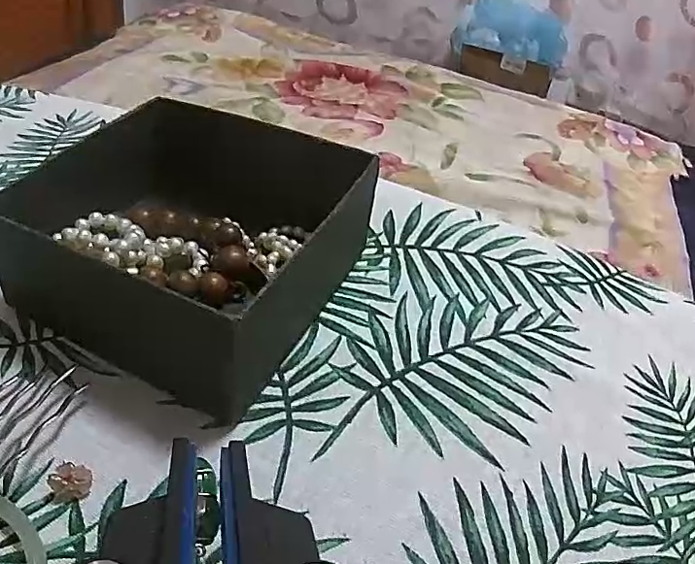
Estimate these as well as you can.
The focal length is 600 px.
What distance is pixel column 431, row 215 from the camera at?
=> 343 mm
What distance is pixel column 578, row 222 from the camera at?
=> 938 mm
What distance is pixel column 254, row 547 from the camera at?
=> 85 mm
